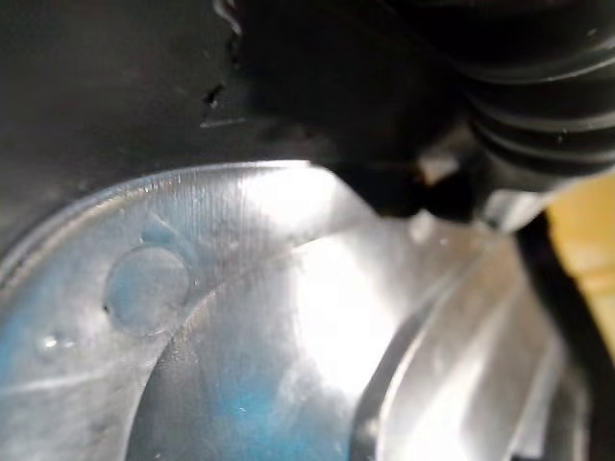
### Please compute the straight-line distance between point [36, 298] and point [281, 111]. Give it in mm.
73

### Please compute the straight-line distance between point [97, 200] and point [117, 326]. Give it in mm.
33

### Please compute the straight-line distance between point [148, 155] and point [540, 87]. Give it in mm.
112

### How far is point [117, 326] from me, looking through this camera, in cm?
7.7

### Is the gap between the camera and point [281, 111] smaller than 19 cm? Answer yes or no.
Yes.

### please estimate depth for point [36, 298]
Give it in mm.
65

